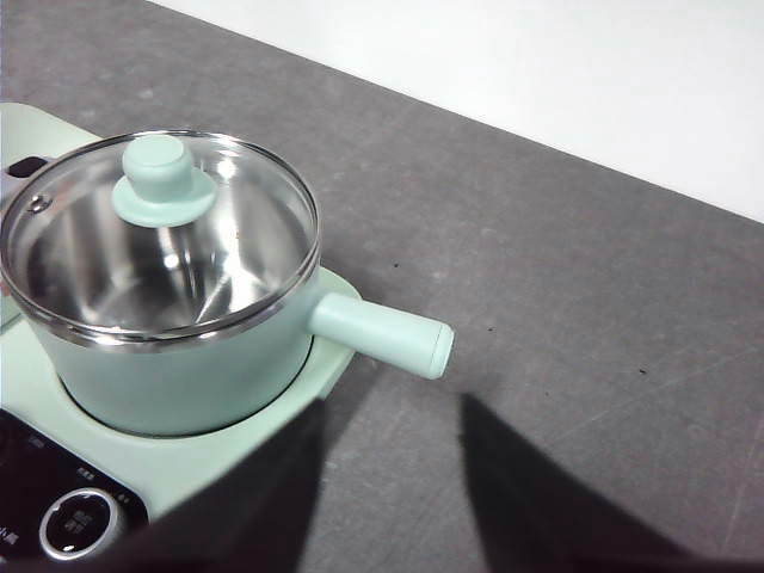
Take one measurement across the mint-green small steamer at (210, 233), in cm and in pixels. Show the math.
True span ≈ 16.7 cm
Edge pixels: (187, 132), (253, 412)
Span in the image = sqrt((253 - 187)^2 + (412 - 132)^2) = 288 px
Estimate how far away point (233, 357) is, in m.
0.263
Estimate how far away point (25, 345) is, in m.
0.325
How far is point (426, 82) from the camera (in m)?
0.697
